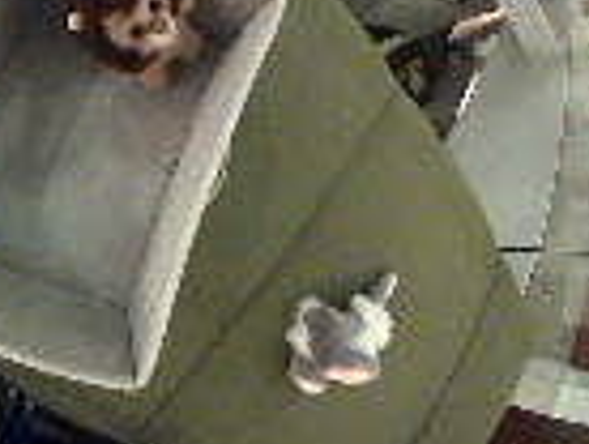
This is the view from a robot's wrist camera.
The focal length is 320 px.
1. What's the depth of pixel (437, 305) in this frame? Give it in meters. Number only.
0.646
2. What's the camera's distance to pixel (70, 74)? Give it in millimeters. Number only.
269
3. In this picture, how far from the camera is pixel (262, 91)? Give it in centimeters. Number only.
41.4
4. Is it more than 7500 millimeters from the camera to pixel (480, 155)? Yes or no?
No
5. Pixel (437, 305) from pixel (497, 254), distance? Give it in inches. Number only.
11.9
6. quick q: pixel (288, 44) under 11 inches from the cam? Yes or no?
No
